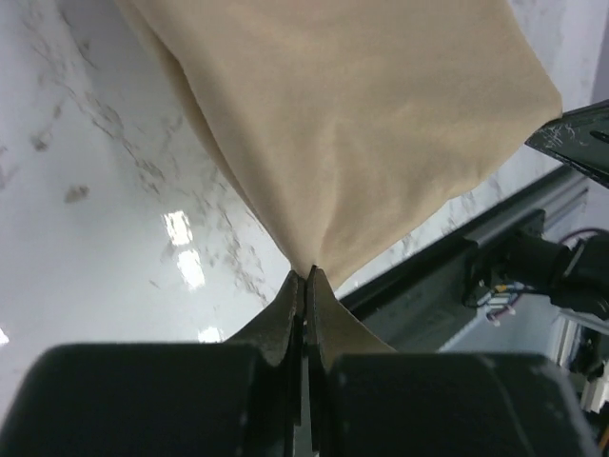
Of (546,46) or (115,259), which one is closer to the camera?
(115,259)

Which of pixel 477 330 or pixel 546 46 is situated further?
pixel 477 330

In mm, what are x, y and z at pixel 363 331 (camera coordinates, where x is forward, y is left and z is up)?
(85, -12, -23)

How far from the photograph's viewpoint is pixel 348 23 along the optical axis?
201 millimetres

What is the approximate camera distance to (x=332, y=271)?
0.529 ft

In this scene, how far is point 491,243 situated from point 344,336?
1.421 feet

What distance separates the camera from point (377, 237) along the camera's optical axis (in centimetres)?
17.5

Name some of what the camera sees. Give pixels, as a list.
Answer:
- cloth [351, 133]

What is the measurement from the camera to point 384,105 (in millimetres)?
208

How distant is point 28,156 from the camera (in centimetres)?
15.7

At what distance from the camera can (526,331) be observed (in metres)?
0.659

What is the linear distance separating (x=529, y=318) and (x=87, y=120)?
0.713 meters

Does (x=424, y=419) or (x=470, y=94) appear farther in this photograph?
(x=470, y=94)

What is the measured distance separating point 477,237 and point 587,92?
0.314 metres

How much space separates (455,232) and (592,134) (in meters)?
0.189

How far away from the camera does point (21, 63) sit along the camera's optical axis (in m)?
0.148

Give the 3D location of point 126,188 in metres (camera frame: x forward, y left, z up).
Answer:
(0.184, 0.091, 0.020)

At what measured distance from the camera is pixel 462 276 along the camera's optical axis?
0.437 metres
